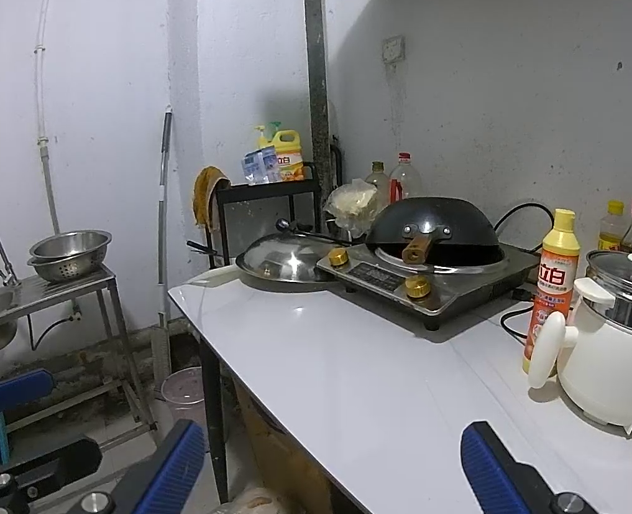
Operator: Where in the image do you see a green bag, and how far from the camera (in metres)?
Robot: not in frame
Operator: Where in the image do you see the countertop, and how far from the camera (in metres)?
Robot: <387, 376>, 0.5 meters
